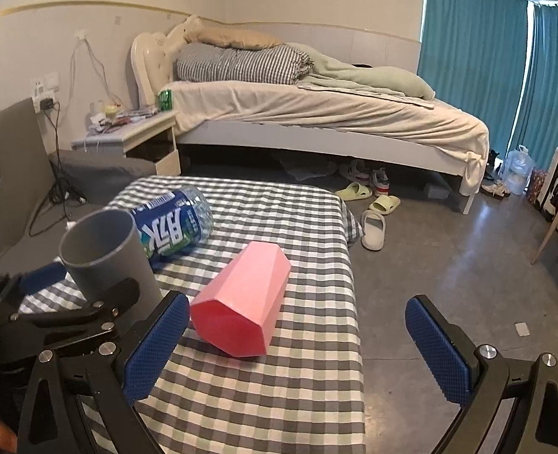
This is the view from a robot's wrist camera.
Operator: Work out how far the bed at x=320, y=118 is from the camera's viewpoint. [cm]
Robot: about 121.9 cm
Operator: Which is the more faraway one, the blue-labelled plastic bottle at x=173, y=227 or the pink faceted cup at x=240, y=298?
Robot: the blue-labelled plastic bottle
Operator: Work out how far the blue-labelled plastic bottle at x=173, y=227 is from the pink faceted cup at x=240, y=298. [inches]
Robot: about 5.3 in
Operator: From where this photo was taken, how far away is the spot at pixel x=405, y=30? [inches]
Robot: about 74.9 in
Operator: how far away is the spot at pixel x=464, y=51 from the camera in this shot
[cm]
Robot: about 182.2 cm
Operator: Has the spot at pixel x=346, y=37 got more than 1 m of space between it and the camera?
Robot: yes
